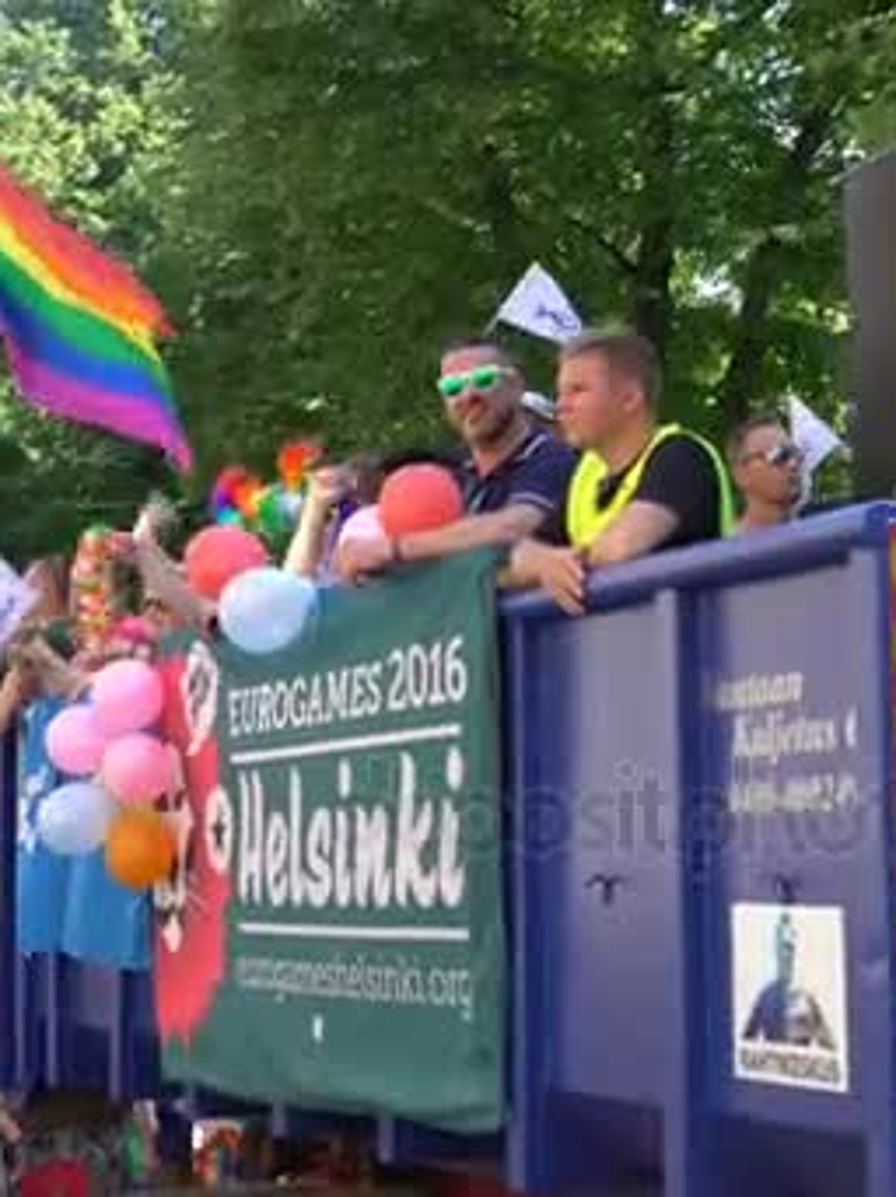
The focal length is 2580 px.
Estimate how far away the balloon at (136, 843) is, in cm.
652.7
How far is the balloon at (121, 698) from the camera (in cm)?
664.8
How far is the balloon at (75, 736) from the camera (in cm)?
686.3
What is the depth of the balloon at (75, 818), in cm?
689.1
